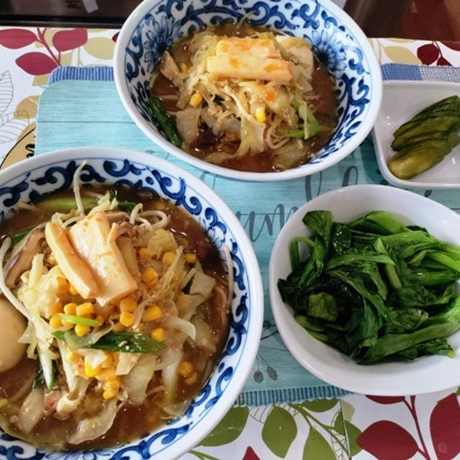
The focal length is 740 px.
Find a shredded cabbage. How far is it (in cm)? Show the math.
Pixel: (95, 424)
Opposite edges: (70, 443), (117, 406)
Apparent size = √((117 − 70)² + (443 − 406)²) = 60 px
Actual size ≈ 4.2 cm
Distance from the camera = focal length × actual size / apparent size = 740 × 4.2 / 60 = 51.8 cm
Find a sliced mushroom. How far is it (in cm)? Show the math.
Pixel: (24, 257)
Opposite edges: (7, 285), (42, 229)
Apparent size = √((42 − 7)² + (285 − 229)²) = 66 px
Actual size ≈ 4.8 cm
Distance from the camera = focal length × actual size / apparent size = 740 × 4.8 / 66 = 53.8 cm
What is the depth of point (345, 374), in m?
0.565
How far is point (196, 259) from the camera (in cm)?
56.9
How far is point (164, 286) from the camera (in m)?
0.537
